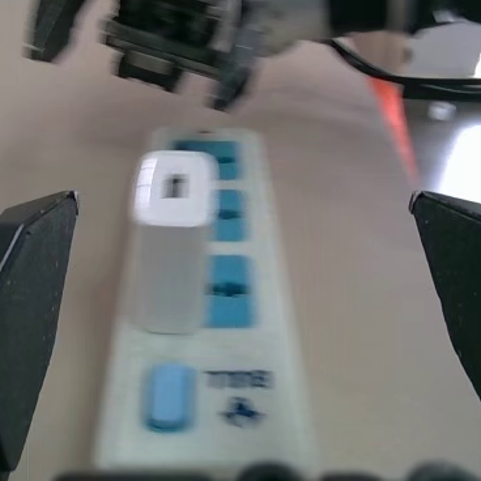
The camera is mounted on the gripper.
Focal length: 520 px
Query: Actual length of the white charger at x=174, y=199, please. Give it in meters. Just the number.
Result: 0.057
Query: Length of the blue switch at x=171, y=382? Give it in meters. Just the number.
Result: 0.020
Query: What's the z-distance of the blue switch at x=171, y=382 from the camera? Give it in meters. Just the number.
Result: 0.147
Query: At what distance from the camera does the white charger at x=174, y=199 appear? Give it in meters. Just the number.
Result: 0.150
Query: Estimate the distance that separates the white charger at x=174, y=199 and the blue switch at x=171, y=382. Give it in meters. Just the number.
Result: 0.052
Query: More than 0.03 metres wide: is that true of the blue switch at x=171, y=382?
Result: no
